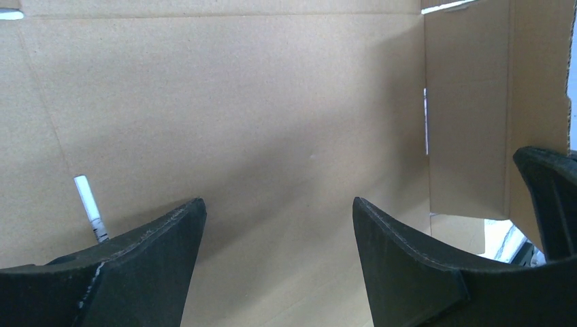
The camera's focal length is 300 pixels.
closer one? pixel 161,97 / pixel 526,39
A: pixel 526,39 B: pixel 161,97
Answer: B: pixel 161,97
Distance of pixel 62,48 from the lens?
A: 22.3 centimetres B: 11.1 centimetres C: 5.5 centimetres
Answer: B: 11.1 centimetres
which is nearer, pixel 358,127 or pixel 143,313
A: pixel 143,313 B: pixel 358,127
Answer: A: pixel 143,313
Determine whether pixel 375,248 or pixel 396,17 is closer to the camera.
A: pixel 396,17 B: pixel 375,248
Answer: B: pixel 375,248
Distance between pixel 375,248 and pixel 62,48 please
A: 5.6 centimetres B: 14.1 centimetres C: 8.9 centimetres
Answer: B: 14.1 centimetres
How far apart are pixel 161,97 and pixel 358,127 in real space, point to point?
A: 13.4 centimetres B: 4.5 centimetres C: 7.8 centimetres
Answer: A: 13.4 centimetres
